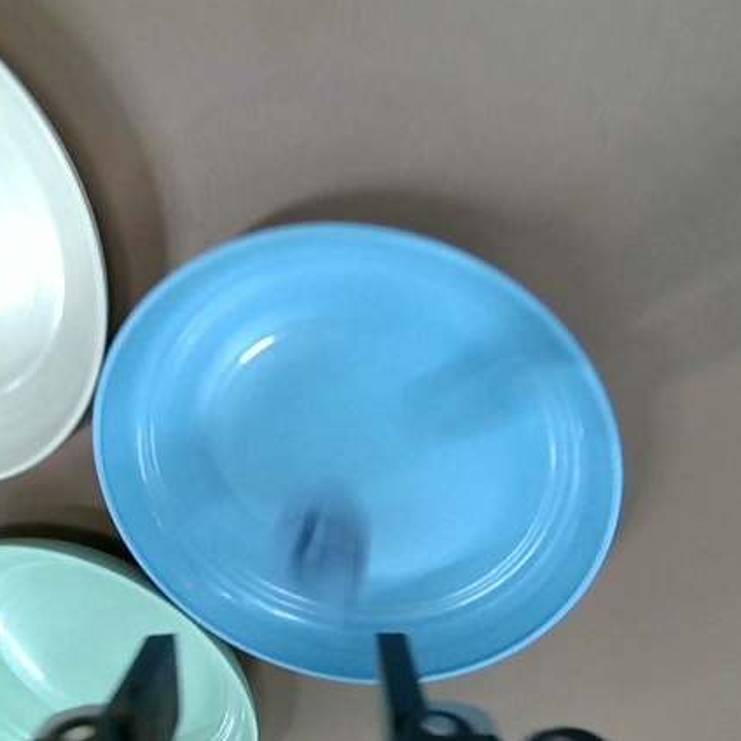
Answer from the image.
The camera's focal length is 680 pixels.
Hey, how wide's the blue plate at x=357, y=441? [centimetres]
19.2 cm
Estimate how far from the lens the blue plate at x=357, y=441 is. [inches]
About 10.4 in from the camera.
